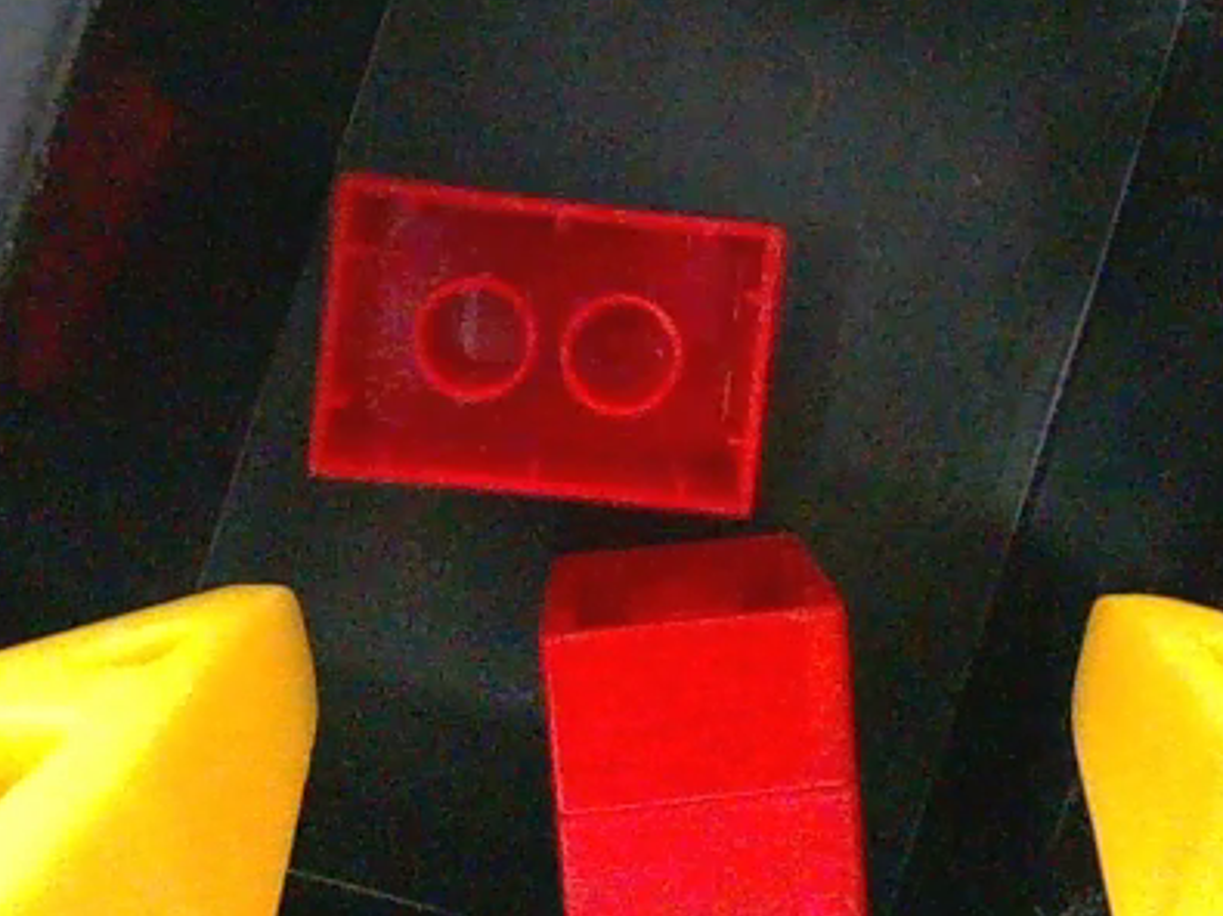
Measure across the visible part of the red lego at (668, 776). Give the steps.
Physical span ~ 3.1 cm
Endpoints: (552, 787), (854, 761)
Span in the image = sqrt((854 - 552)**2 + (787 - 761)**2) = 303 px
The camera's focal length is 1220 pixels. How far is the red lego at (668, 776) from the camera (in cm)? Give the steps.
Depth = focal length * physical span / span in the image = 1220 * 3.1 / 303 = 12.5 cm
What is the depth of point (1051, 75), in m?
0.160
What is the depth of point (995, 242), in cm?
16.0
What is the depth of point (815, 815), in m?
0.125
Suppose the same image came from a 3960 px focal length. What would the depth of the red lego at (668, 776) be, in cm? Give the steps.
Depth = focal length * physical span / span in the image = 3960 * 3.1 / 303 = 40.5 cm
